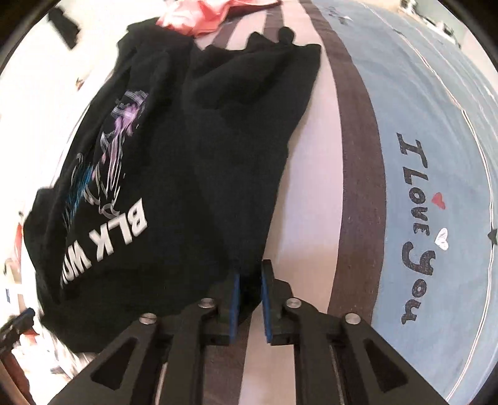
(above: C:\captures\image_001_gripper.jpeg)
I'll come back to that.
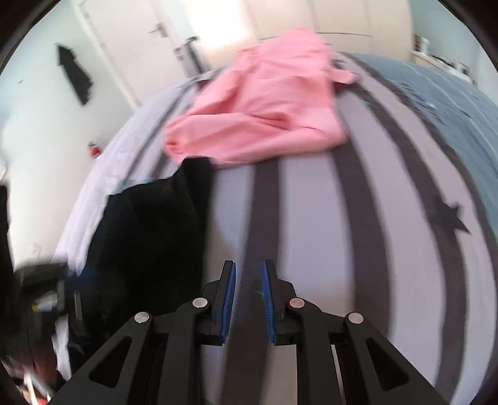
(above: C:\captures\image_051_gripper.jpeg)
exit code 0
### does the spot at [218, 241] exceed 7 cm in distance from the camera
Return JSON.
{"answer": true}

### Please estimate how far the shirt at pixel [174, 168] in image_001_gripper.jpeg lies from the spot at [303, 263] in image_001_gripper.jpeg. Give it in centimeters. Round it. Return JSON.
{"answer_cm": 12}

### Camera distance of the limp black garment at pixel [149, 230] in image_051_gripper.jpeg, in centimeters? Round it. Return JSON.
{"answer_cm": 17}

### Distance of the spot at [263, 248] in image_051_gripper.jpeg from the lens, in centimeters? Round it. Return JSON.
{"answer_cm": 15}

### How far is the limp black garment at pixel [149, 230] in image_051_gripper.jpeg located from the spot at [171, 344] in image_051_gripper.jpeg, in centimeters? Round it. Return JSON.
{"answer_cm": 14}

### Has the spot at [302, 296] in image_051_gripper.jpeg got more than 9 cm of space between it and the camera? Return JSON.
{"answer": true}

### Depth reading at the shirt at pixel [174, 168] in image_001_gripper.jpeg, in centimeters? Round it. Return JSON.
{"answer_cm": 14}

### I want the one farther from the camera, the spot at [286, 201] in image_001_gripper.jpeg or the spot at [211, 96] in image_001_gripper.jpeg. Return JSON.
{"answer": "spot at [211, 96] in image_001_gripper.jpeg"}

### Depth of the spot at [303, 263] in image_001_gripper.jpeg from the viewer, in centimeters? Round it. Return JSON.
{"answer_cm": 12}

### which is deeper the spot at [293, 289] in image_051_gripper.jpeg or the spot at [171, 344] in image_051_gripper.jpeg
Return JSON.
{"answer": "spot at [293, 289] in image_051_gripper.jpeg"}

